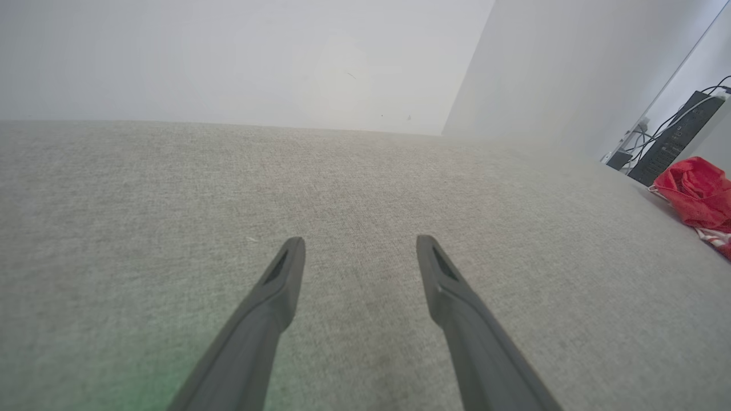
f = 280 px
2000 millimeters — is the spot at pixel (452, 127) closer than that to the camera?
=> yes
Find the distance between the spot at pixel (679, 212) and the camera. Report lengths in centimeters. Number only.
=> 30.5
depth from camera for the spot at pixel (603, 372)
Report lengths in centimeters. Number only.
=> 11.5
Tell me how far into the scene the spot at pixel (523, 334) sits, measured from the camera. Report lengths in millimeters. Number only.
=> 120
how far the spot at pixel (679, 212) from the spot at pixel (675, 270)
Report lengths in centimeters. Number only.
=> 16.6
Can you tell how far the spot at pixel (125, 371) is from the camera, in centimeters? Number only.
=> 7.8
